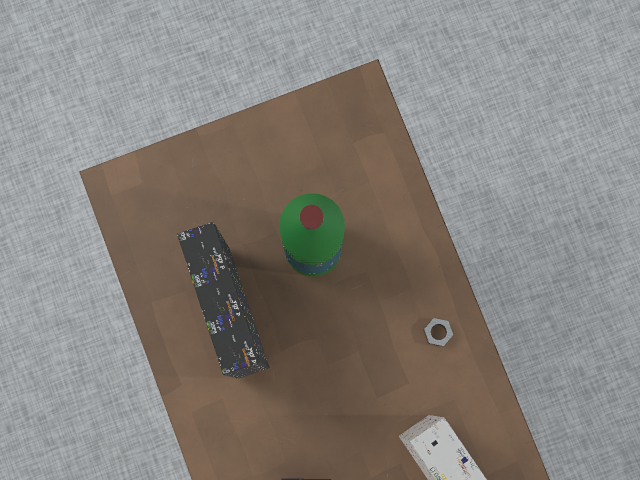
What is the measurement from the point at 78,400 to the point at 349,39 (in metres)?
1.044

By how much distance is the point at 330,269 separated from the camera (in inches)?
68.03

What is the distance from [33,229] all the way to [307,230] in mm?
1324

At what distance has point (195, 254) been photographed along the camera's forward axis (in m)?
1.472

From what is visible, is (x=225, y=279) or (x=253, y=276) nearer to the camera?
(x=225, y=279)

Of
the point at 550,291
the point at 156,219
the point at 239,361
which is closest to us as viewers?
the point at 239,361

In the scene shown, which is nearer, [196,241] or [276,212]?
[196,241]

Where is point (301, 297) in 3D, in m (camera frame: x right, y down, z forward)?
(-0.028, 0.088, 1.741)

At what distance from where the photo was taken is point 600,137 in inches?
104.39

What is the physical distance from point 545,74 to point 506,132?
0.169m

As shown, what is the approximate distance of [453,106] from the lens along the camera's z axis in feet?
8.733

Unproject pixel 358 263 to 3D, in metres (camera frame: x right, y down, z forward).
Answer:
(0.059, 0.036, 1.749)

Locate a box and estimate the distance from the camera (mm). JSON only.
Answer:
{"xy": [223, 301], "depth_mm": 1463}

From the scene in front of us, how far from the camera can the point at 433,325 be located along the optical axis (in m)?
1.715

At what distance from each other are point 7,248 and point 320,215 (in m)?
1.376

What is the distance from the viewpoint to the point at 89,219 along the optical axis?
2625mm

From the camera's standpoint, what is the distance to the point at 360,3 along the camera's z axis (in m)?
2.696

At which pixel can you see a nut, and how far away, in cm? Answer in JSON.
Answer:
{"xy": [447, 332], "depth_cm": 171.4}

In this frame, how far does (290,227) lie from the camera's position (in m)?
1.493
